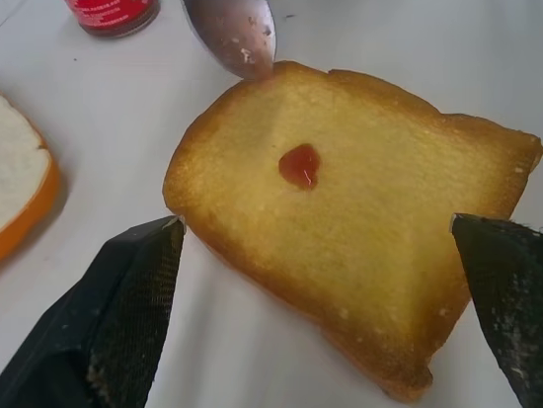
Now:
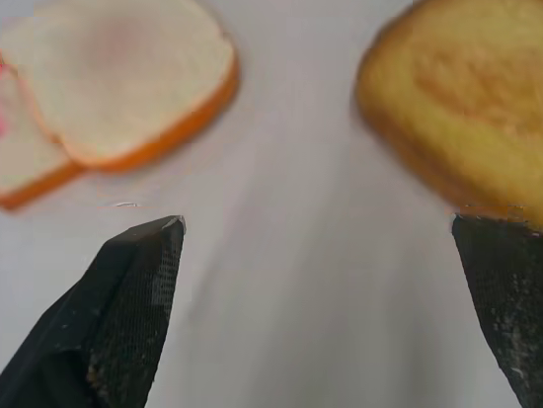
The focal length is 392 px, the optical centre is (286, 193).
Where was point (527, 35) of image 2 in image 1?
[319, 116]
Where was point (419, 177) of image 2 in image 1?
[236, 267]
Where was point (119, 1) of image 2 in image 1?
out of view
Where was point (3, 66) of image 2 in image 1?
out of view
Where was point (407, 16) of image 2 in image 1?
[214, 109]
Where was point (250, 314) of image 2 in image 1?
out of view
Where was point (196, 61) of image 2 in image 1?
[10, 178]
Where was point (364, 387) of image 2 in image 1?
out of view
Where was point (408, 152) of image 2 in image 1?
[216, 247]
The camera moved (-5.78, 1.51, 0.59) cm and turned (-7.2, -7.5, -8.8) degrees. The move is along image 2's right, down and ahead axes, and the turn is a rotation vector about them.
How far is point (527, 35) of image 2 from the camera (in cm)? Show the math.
Match in image 1: (319, 116)
Lens distortion: small
With the camera's turn undone = (319, 116) rotated by (7.2, 7.5, 8.8) degrees = (389, 71)
Disparity in x = 389 − 527 = -138 px
Pixels from centre = 389 − 286 = 103 px
Depth = (focal length × move right − pixels from centre × move ahead) ÷ disparity = (392 × (-5.78) − 103 × 0.59) ÷ (-138) = (-2265.76 − 60.77) ÷ (-138) = -2326.53 ÷ (-138) = 16.9 cm
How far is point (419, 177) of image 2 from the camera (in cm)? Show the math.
Match in image 1: (236, 267)
Lens distortion: small
With the camera's turn undone = (236, 267) rotated by (7.2, 7.5, 8.8) degrees = (281, 212)
Disparity in x = 281 − 419 = -138 px
Pixels from centre = 281 − 286 = -5 px
Depth = (focal length × move right − pixels from centre × move ahead) ÷ disparity = (392 × (-5.78) − (-5) × 0.59) ÷ (-138) = (-2265.76 − (-2.95)) ÷ (-138) = -2262.81 ÷ (-138) = 16.4 cm
